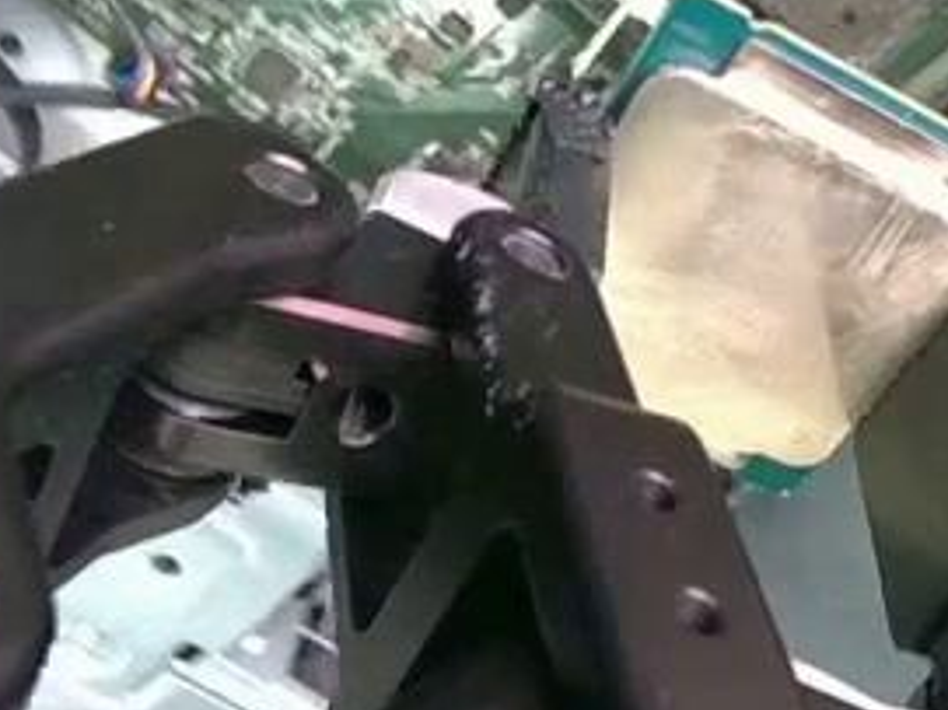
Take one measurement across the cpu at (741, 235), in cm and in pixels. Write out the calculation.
Actual size ≈ 4.0 cm
Opposite edges: (608, 157), (921, 342)
Size in the image = √((921 - 608)² + (342 - 157)²) = 364 px
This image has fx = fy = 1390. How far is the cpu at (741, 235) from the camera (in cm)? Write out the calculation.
Depth = focal length · actual size / size in the image = 1390 · 4.0 / 364 = 15.3 cm
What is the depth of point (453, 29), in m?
0.31
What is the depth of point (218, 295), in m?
0.09
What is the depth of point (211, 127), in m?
0.11
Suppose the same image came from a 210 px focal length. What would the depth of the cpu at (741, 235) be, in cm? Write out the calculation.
Depth = focal length · actual size / size in the image = 210 · 4.0 / 364 = 2.3 cm
